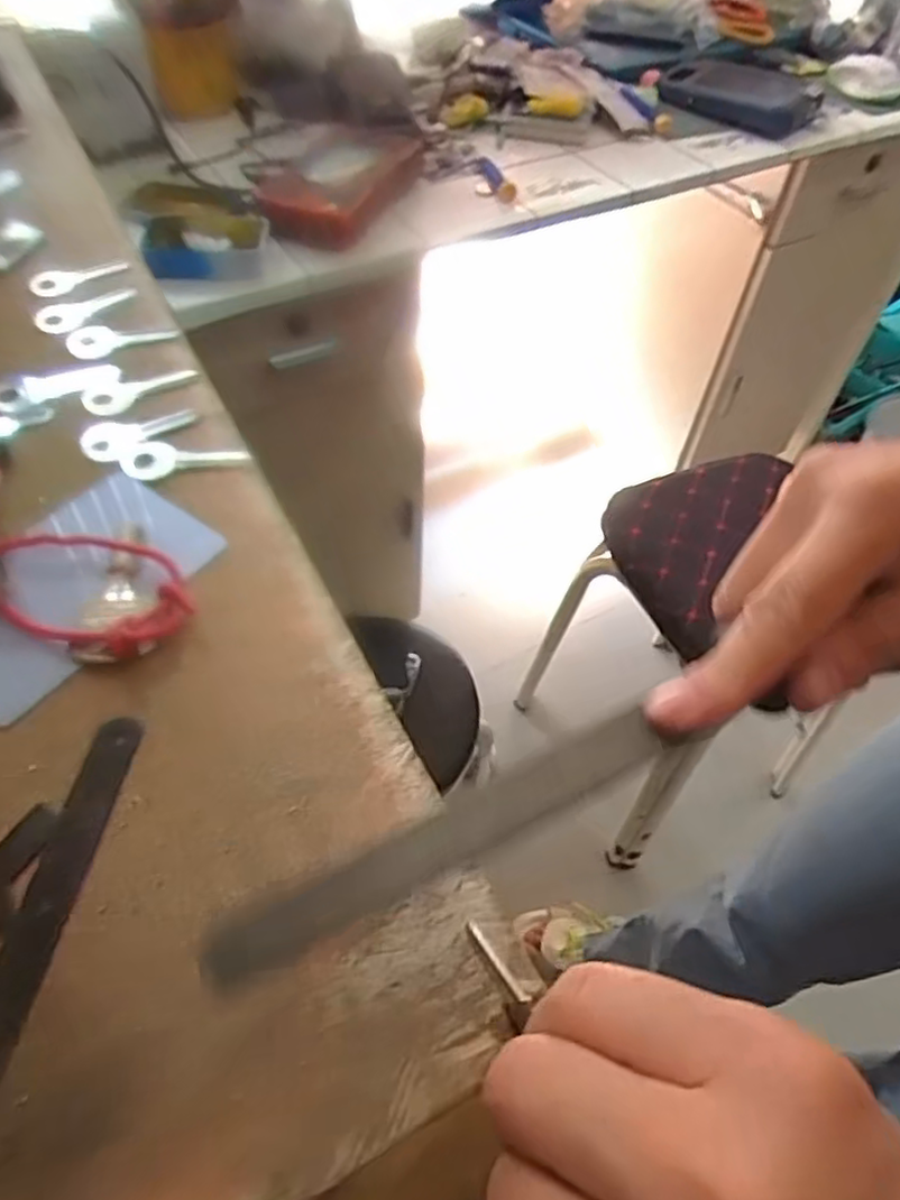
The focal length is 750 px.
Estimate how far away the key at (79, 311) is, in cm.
32.0
